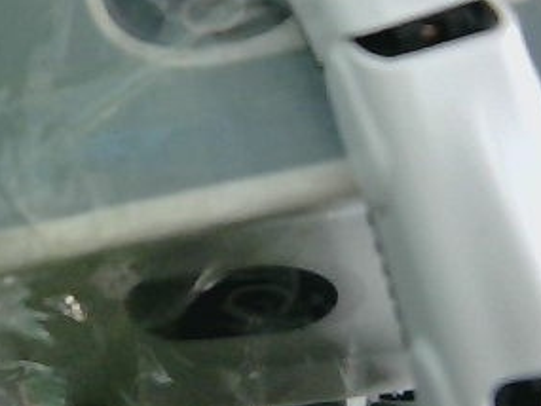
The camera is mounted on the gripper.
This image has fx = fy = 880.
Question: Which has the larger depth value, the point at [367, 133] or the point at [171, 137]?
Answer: The point at [171, 137]

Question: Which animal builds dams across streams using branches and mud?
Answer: A beaver

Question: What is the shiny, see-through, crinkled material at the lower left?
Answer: Clear plastic wrapping

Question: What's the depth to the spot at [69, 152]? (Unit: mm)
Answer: 117 mm

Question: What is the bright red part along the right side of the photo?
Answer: The big part along the right side is white, not red.

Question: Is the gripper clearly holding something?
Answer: It's too unclear to tell

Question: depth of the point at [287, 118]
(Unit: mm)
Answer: 115 mm

